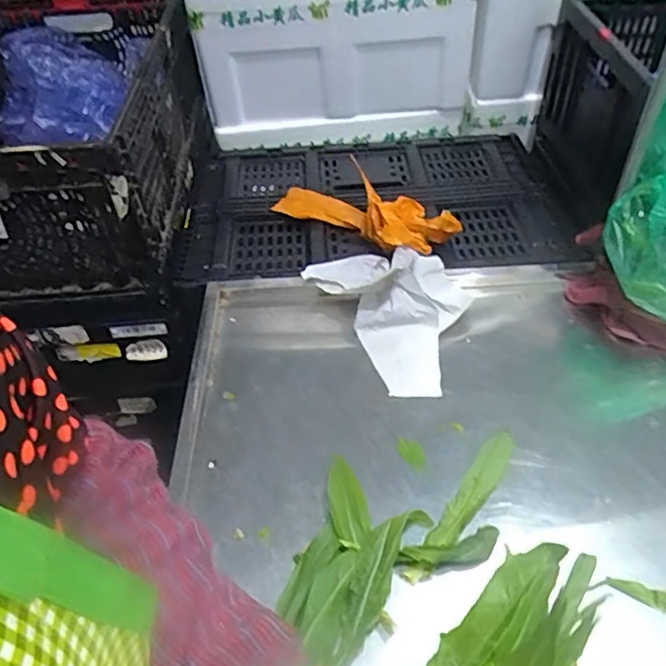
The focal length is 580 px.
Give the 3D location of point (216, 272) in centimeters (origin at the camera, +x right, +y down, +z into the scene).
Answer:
(-16.7, -8.6, 85.1)

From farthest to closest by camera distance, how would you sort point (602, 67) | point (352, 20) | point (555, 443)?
point (352, 20)
point (602, 67)
point (555, 443)

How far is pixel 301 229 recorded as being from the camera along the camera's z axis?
92.9 cm

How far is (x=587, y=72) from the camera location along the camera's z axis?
0.917 m

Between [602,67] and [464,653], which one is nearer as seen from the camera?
[464,653]

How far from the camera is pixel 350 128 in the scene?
1.100 meters

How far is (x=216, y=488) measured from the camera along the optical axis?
23.61 inches

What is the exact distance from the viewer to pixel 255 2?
94.6 centimetres

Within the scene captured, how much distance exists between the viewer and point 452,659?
33.1 cm

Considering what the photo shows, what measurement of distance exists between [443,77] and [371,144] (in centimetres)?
17.3

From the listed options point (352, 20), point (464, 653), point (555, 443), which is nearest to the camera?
point (464, 653)

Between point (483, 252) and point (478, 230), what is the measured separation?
57 mm

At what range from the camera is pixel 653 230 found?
2.037 feet

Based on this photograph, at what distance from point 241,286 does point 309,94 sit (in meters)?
0.439

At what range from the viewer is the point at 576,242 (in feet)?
2.733

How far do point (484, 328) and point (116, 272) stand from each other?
1.623 feet

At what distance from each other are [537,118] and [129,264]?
81.4 cm

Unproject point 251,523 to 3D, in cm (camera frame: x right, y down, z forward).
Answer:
(-8.0, 18.7, 56.9)

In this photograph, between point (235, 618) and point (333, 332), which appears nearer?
point (235, 618)

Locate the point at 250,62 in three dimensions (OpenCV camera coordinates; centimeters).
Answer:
(-13.8, -45.6, 100.8)

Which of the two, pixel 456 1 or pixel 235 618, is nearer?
pixel 235 618

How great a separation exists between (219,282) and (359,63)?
486mm

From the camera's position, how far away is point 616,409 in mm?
666
